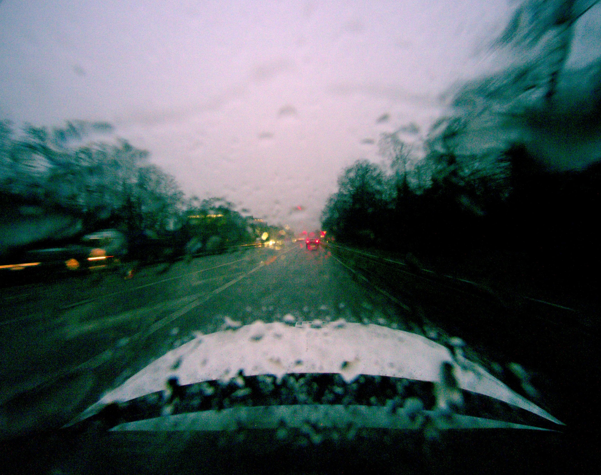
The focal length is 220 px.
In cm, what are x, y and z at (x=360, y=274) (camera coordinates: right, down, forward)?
(229, 156, 920)

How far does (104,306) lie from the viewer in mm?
5686

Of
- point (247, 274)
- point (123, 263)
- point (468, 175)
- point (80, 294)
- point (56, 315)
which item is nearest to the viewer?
point (56, 315)

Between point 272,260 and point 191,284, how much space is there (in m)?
8.11

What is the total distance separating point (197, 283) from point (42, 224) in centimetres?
2914

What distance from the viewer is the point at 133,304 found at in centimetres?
580

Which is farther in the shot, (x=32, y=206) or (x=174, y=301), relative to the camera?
(x=32, y=206)

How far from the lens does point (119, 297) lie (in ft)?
21.9

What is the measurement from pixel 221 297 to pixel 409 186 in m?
45.4

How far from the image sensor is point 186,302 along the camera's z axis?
580 centimetres

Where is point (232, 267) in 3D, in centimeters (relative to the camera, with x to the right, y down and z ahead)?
(-413, 179, 1280)

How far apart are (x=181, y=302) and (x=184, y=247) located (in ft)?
123

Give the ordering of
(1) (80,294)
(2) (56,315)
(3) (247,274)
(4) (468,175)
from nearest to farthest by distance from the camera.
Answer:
(2) (56,315) → (1) (80,294) → (3) (247,274) → (4) (468,175)

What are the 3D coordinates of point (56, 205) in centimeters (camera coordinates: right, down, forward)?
(-3287, -397, 2979)

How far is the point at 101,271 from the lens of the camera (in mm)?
14492

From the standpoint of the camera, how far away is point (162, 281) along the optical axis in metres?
8.93

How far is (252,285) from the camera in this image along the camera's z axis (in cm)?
783

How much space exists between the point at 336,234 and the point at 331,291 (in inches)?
1658

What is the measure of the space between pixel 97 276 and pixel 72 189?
95.1 ft

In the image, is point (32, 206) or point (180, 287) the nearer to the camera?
point (180, 287)

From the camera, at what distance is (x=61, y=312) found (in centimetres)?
543

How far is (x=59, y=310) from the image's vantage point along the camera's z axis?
5.51m

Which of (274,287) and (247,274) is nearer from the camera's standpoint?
(274,287)
